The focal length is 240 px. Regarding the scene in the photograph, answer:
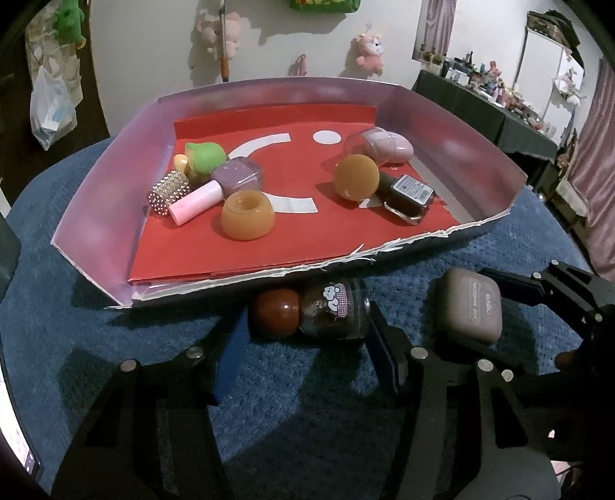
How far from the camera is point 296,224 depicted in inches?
6.46

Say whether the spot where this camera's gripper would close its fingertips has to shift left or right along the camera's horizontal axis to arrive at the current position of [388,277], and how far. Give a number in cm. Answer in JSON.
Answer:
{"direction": "right", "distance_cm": 5.2}

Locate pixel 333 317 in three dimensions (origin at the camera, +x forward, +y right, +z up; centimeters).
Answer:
(9.9, 1.2, -3.1)

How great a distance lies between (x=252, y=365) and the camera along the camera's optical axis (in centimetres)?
10.5

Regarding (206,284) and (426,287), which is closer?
(206,284)

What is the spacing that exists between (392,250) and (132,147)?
20.7cm

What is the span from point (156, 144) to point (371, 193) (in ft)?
0.71

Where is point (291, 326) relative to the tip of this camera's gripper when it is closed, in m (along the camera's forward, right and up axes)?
(-0.027, -0.006, -0.002)

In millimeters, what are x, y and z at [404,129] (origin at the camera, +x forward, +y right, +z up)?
(275, 134, 158)

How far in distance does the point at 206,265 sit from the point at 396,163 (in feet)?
0.68

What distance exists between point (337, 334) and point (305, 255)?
2.30 inches

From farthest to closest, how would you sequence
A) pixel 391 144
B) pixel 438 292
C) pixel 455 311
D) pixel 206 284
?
pixel 391 144 → pixel 438 292 → pixel 455 311 → pixel 206 284

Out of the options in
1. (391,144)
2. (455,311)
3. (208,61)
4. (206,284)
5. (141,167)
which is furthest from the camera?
(208,61)

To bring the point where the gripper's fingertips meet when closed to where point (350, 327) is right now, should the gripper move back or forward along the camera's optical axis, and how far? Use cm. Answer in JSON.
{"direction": "back", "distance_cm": 3.0}

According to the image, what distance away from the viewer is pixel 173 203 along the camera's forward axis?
157mm

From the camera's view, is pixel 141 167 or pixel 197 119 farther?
pixel 197 119

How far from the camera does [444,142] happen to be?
217 millimetres

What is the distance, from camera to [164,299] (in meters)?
0.09

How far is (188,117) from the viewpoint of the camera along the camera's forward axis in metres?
0.22

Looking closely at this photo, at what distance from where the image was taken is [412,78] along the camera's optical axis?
1.11 meters

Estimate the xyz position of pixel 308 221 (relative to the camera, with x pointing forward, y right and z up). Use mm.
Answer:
(167, 2, 17)

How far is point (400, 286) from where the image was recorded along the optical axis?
13.7 cm

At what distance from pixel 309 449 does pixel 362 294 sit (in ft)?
0.26

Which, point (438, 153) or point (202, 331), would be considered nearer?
point (202, 331)

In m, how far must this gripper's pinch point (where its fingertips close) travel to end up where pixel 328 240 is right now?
0.05

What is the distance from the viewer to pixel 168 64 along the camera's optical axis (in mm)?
735

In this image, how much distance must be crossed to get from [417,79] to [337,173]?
1.53 meters
